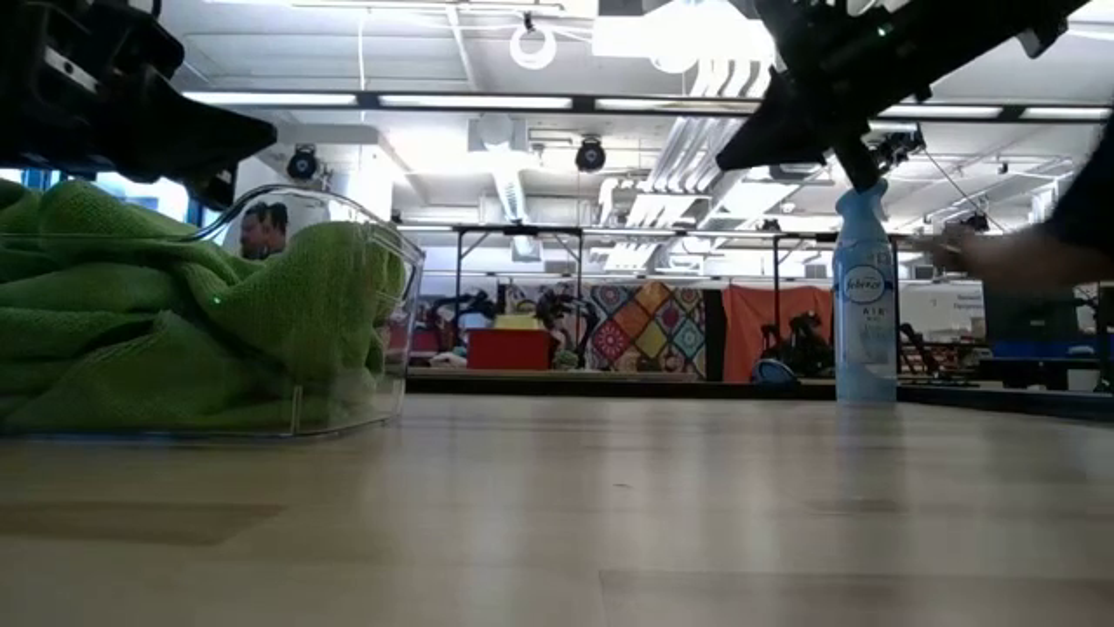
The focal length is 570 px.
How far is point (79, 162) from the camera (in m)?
0.371
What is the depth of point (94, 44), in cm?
36.2
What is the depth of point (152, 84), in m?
0.356
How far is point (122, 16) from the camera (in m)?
0.365
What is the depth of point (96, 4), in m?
0.366
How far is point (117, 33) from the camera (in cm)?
36.4
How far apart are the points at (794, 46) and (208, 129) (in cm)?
37.5
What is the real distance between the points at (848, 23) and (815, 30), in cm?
7.4
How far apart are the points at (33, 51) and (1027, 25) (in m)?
0.566
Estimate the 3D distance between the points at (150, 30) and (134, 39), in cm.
1.4
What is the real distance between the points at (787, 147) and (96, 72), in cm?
47.2
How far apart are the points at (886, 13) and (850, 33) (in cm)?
2.4
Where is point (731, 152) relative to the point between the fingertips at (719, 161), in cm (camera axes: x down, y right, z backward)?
-0.3, 0.6, 1.5
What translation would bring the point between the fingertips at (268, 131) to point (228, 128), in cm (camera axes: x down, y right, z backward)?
0.1, -2.1, 1.0
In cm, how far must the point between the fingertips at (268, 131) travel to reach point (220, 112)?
3.0
